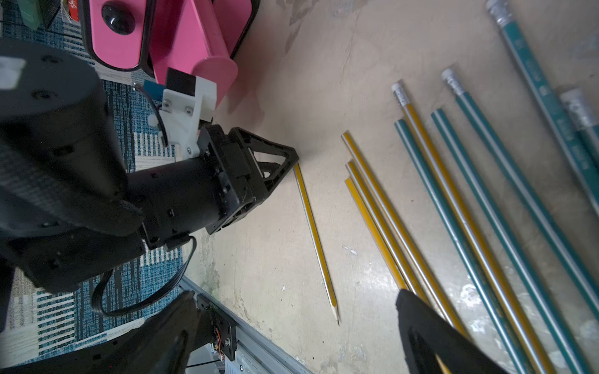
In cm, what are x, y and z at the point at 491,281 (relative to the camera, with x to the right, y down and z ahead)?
(11.9, 5.4, 12.7)

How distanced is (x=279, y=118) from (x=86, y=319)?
2.454 feet

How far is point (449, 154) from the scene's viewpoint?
5.65 inches

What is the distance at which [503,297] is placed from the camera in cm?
12.3

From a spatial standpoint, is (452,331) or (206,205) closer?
(452,331)

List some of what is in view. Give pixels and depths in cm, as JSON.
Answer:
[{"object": "teal pencils", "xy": [486, 194], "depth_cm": 12.8}]

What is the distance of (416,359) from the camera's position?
82mm

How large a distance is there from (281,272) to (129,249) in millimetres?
187

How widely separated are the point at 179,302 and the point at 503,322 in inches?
6.96

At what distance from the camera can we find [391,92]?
0.561 feet

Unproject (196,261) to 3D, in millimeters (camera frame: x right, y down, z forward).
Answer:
(-265, 190, 562)

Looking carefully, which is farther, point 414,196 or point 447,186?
point 414,196

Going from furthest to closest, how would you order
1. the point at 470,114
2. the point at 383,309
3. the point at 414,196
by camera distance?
the point at 383,309 > the point at 414,196 > the point at 470,114

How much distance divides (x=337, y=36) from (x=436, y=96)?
0.372ft

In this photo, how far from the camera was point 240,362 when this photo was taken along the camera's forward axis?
0.390 metres

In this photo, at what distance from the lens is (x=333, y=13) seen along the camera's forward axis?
0.687 ft

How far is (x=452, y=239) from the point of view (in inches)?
5.55

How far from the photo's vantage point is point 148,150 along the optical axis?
69.0cm
